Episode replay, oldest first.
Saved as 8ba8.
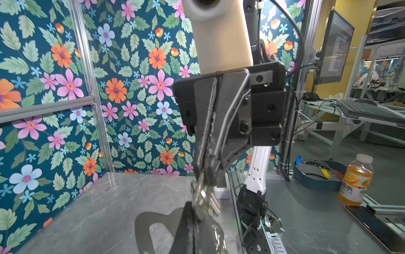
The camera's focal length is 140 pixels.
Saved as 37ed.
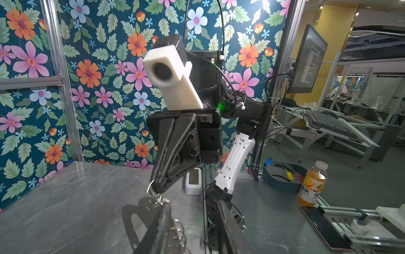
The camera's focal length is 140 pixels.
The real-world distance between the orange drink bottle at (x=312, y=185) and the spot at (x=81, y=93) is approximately 45.3 inches.
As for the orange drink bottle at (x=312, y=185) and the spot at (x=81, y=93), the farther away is the spot at (x=81, y=93).
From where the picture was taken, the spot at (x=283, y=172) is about 30.4 inches away.
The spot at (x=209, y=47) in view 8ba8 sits 4.8 inches from the camera.
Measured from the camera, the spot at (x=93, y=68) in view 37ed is 26.6 inches away.
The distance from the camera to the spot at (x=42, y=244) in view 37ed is 16.3 inches.
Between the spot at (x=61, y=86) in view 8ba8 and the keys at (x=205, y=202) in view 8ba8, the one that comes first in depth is the keys at (x=205, y=202) in view 8ba8.
